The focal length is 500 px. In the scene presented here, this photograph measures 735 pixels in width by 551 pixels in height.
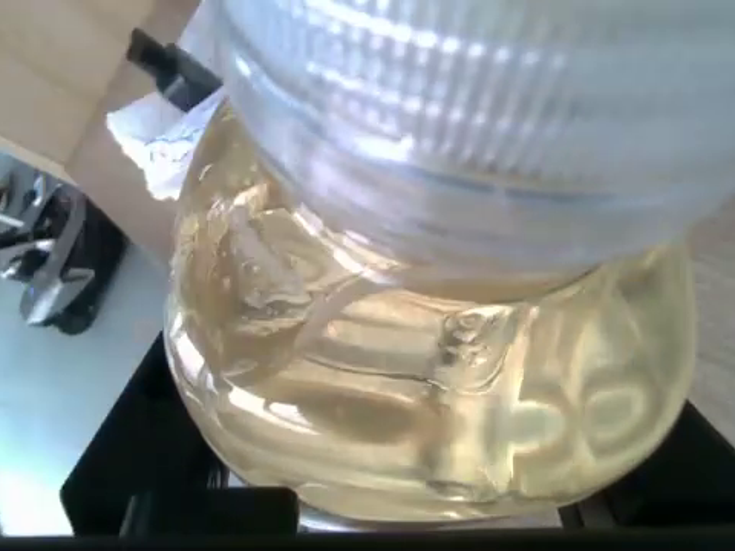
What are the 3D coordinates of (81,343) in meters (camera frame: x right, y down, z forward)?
(-1.181, 0.282, 1.975)

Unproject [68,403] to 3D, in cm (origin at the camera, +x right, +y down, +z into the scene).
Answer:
(-118.5, 50.7, 188.5)

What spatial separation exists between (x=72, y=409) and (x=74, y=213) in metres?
0.776

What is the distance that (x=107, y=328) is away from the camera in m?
1.915

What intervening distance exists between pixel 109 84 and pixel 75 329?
1.463 m

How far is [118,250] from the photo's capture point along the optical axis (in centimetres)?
200.5

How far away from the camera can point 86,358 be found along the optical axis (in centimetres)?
191.7

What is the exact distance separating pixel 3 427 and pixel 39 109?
1.960 metres

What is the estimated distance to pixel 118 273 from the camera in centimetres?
200.7

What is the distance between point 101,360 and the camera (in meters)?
1.858

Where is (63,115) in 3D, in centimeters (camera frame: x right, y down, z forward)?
(-50.1, -26.5, 78.1)

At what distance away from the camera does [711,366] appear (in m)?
0.265

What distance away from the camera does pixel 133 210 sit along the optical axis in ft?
2.100

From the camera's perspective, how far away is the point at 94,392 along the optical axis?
182.0 centimetres

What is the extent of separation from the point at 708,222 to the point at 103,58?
2.840ft

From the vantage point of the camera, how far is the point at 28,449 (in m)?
1.923
